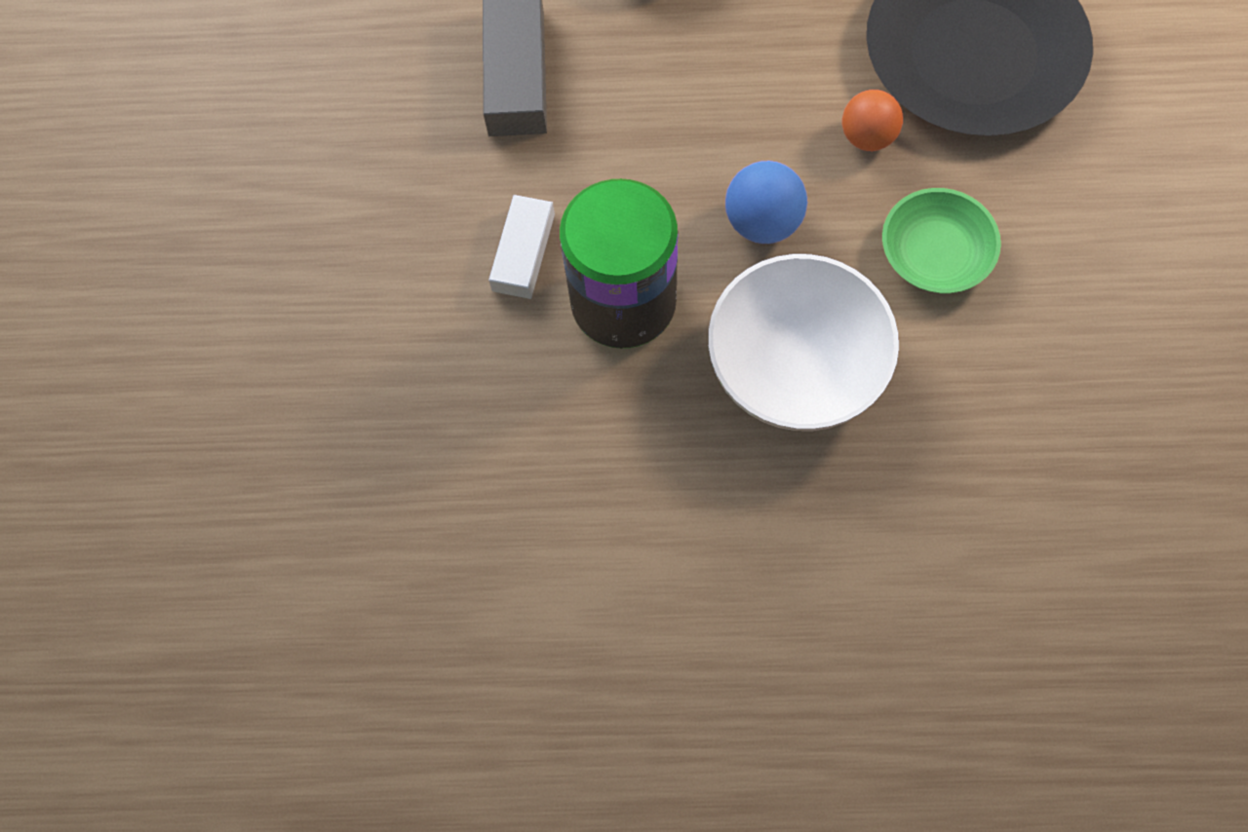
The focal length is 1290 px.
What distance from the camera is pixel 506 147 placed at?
3.120ft

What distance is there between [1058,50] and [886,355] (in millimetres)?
290

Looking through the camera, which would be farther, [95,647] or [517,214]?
[517,214]

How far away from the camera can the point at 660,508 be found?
33.62 inches

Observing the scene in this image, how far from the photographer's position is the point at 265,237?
93.2cm

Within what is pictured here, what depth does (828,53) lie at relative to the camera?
0.97 m

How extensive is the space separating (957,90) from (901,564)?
1.188 ft

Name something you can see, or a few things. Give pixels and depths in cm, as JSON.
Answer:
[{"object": "box", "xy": [514, 67], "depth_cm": 93.8}, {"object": "block", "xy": [522, 246], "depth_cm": 90.1}]

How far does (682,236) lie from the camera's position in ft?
3.02

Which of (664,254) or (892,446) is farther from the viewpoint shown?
(892,446)

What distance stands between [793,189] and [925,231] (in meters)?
0.11

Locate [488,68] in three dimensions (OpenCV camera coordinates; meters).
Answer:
(-0.098, -0.253, 0.939)

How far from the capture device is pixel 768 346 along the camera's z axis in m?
0.89

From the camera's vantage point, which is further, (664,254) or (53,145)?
(53,145)

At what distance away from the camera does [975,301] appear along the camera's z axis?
2.946 ft

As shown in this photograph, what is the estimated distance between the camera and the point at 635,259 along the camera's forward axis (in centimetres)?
79.4

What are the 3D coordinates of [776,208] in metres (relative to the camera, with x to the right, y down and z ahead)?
(0.103, -0.140, 0.870)

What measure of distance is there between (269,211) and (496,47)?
205 mm
